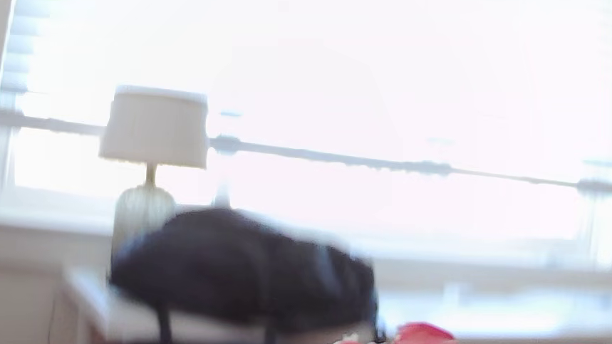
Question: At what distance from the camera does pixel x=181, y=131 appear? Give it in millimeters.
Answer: about 1791 mm

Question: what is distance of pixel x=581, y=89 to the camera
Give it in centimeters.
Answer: about 239.2 cm

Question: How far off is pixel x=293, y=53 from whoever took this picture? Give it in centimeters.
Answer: about 210.6 cm

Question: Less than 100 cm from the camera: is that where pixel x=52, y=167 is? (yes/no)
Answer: no

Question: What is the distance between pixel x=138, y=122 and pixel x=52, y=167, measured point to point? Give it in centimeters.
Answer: about 28.9 cm

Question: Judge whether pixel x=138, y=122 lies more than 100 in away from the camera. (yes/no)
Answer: no

